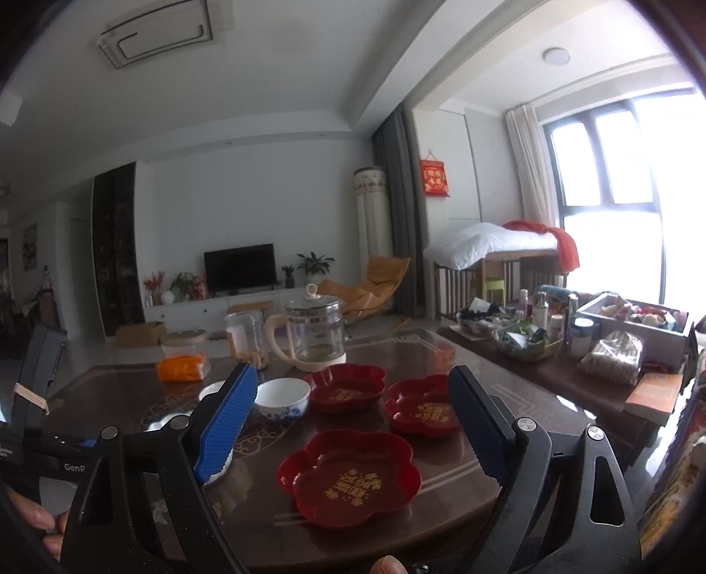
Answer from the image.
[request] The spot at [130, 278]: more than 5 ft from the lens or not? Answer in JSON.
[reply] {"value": true}
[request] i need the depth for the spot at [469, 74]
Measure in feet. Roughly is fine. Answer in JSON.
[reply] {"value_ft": 5}
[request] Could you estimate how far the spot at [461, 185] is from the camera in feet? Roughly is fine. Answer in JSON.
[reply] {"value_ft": 9}
